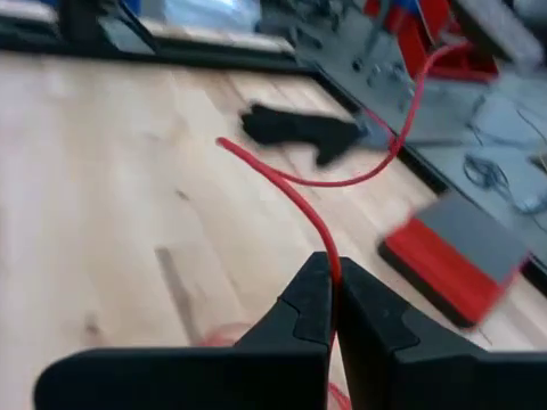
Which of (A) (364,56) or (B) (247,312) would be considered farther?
(A) (364,56)

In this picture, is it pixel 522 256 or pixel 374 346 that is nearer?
pixel 374 346

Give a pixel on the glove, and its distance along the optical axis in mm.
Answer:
(299, 126), 475 mm

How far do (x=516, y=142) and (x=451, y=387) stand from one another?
146.14 inches

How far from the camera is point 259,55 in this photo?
62.7cm

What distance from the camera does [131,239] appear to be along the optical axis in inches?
11.41

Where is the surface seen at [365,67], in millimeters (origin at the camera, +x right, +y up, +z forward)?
(847, 1261, 3327)

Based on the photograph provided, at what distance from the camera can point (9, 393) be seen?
0.196m

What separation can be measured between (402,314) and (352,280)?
1.8cm

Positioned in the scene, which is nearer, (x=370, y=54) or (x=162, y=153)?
(x=162, y=153)

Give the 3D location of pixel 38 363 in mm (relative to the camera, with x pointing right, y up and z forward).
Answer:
(-129, -87, 209)

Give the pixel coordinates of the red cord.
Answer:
[308, 205]

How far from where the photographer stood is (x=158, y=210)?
321 mm

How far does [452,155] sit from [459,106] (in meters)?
1.187

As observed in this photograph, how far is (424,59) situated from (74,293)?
3.051 metres

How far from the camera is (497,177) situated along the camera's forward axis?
2.405 m

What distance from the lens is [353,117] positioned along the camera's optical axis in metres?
0.578

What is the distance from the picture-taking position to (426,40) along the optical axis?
272.8 cm

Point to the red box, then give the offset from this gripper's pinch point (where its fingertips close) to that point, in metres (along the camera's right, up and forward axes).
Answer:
(455, 255), offset (0.136, -0.024, 0.192)

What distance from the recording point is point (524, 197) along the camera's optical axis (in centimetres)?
228.0
